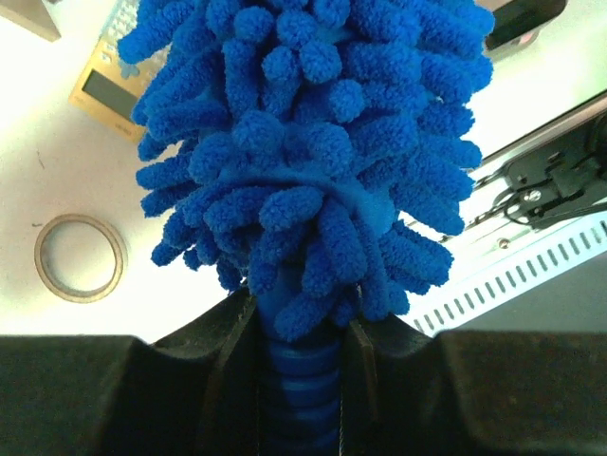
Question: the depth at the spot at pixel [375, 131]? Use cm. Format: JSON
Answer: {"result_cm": 8.9}

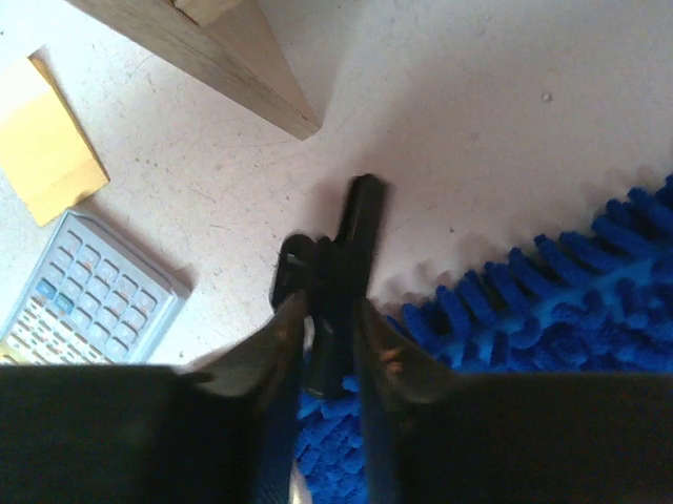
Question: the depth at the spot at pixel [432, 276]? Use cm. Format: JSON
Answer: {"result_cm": 19.9}

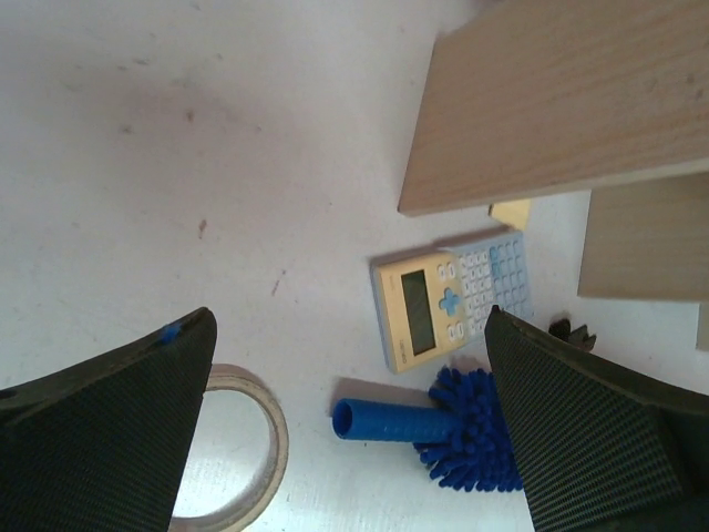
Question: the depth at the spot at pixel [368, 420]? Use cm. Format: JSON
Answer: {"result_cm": 27.1}

